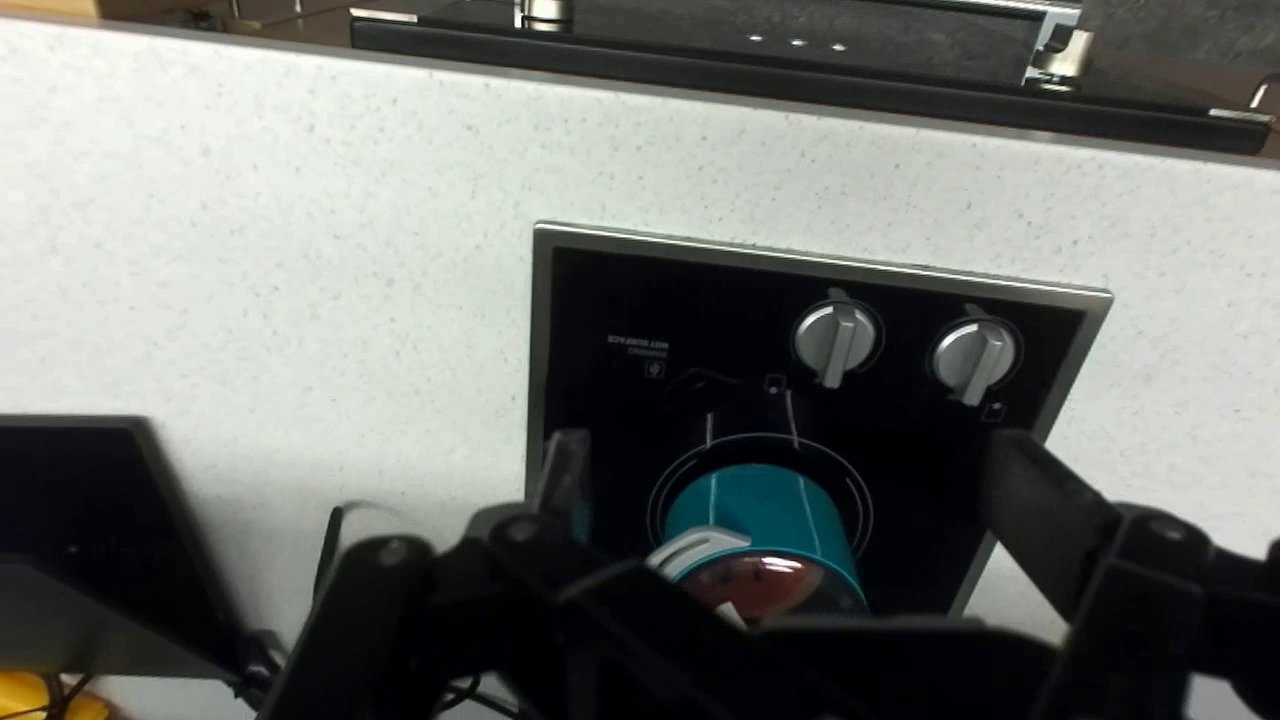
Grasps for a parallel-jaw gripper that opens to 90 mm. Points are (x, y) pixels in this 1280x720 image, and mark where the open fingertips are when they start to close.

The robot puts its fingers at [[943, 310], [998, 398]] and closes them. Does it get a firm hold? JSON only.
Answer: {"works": true}

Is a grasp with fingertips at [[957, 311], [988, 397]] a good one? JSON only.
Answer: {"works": true}

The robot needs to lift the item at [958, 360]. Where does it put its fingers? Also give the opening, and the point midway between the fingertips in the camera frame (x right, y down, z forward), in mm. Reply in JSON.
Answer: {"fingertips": [[948, 314], [996, 393]], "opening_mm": 60, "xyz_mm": [177, -4, 392]}

